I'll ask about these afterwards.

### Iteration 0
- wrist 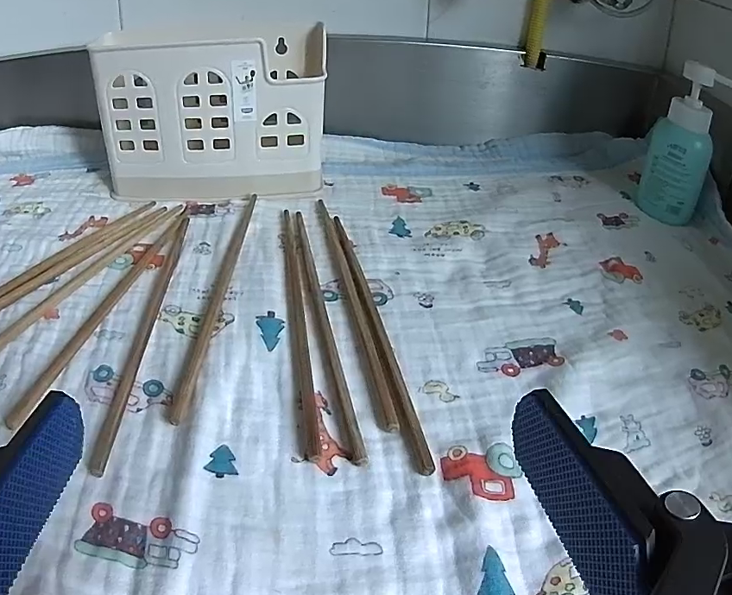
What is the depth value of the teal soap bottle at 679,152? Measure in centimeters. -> approx. 43.4 centimetres
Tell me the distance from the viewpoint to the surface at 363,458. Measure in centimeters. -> approx. 25.0 centimetres
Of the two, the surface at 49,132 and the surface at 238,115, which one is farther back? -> the surface at 49,132
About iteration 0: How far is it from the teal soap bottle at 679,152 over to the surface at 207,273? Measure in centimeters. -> approx. 43.8 centimetres

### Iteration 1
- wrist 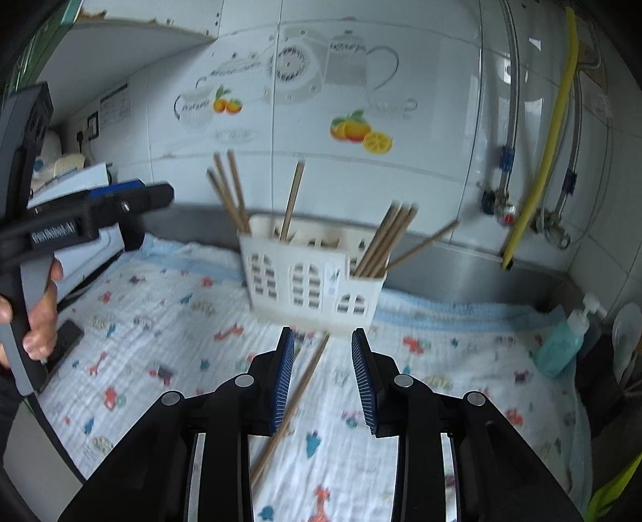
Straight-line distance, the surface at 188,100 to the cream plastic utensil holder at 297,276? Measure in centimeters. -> approx. 41.7 centimetres
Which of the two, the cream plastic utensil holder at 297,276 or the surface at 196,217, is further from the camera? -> the surface at 196,217
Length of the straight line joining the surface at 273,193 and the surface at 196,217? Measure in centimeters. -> approx. 18.3 centimetres

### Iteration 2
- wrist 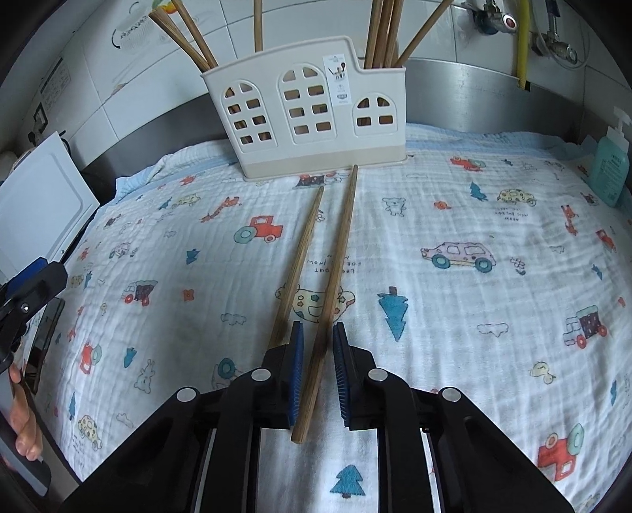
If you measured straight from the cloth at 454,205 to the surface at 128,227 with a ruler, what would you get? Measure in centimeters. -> approx. 40.7 centimetres
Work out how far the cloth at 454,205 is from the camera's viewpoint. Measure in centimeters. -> approx. 17.9 centimetres
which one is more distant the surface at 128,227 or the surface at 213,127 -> the surface at 213,127
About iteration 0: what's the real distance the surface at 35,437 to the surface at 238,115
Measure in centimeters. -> approx. 35.8 centimetres

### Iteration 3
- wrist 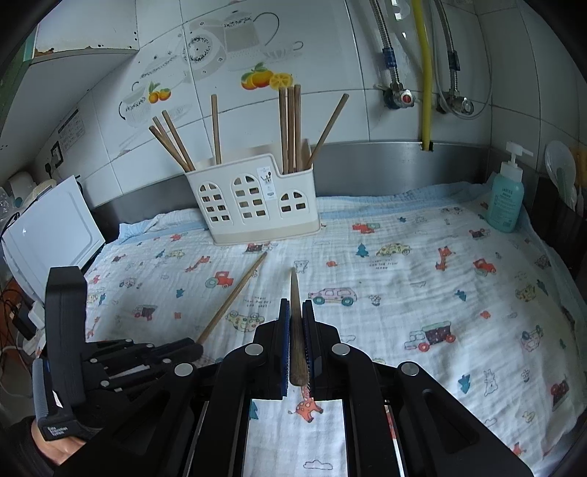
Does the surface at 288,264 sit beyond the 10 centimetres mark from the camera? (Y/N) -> Y
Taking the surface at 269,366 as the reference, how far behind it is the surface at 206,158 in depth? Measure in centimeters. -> approx. 37.2 centimetres
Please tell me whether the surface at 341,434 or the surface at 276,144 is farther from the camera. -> the surface at 276,144
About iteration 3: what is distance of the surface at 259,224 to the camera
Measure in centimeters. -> approx. 35.2 centimetres
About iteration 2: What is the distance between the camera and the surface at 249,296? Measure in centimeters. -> approx. 16.0 centimetres
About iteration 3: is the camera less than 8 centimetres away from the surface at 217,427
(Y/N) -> Y
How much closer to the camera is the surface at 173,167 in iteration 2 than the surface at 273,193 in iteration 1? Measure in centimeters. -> 8.3 centimetres
